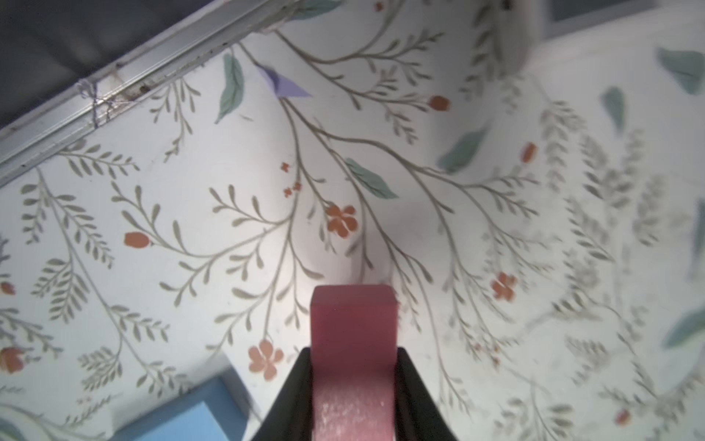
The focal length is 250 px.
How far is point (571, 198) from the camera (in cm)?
12.5
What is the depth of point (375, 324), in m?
0.077
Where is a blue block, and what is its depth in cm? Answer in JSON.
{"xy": [204, 415], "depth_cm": 10.9}
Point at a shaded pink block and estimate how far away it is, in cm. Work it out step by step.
Position in the image: (353, 313)
Endpoints: (311, 363), (395, 363)
Apparent size = 395 − 311 = 84 px
Real size ≈ 2.7 cm
Depth = focal length × real size / apparent size = 250 × 2.7 / 84 = 8.0 cm
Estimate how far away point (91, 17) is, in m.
0.122
